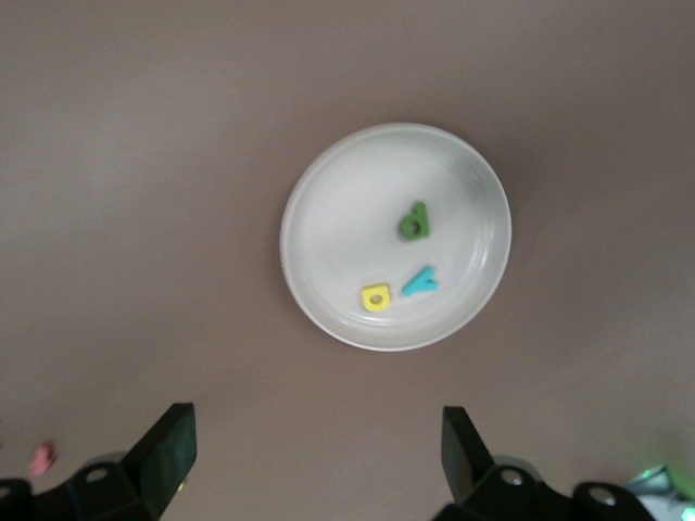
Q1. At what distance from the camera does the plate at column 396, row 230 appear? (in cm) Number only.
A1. 37.3

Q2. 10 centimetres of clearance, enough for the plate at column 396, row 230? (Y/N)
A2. N

